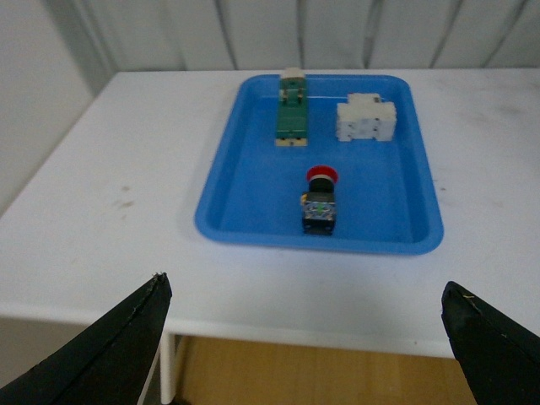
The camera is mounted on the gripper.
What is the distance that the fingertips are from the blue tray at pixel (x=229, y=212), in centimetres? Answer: Roughly 32.4 centimetres.
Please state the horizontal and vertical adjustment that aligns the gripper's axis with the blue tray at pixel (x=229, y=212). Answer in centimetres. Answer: The sideways and vertical offset from the gripper's axis to the blue tray at pixel (x=229, y=212) is 5.9 centimetres to the left and 14.6 centimetres down.
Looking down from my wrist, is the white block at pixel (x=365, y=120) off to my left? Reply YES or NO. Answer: NO
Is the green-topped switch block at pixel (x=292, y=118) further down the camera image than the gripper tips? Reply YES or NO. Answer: NO.
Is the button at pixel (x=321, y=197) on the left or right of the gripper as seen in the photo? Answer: Confirmed: right.
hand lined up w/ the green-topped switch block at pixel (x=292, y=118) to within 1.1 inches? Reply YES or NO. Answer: NO
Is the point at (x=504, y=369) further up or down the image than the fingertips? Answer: In the image, the point at (x=504, y=369) appears further down.
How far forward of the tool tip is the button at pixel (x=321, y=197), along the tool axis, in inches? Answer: 10.1 inches along the approach axis.
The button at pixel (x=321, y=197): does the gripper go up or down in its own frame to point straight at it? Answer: In gripper coordinates, the vertical direction toward the button at pixel (x=321, y=197) is down.
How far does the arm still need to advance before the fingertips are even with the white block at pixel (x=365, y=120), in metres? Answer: Still 0.385 metres.
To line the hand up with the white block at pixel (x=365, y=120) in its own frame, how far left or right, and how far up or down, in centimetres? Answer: You'd move 12.5 centimetres to the right and 5.9 centimetres down.
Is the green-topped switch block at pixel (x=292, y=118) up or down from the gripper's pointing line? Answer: You'd move down.
